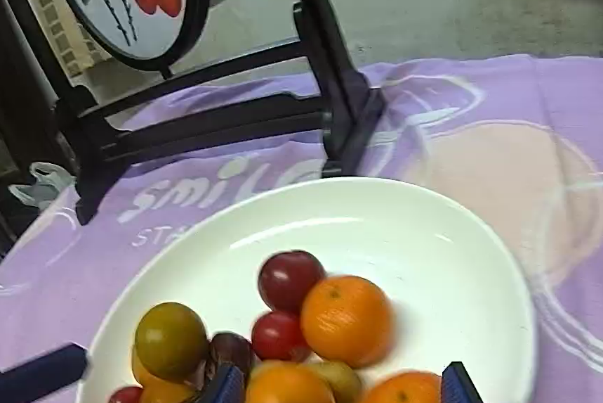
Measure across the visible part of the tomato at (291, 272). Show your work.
Real size ≈ 3.6 cm
Endpoints: (267, 305), (307, 252)
Size in the image = √((307 − 267)² + (305 − 252)²) = 66 px
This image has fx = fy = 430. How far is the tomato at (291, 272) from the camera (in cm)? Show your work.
Depth = focal length × real size ÷ size in the image = 430 × 3.6 ÷ 66 = 23.5 cm
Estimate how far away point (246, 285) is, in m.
0.28
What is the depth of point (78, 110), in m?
0.43
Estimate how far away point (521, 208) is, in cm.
24.8
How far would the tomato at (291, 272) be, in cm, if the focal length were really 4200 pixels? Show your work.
Depth = focal length × real size ÷ size in the image = 4200 × 3.6 ÷ 66 = 229.1 cm
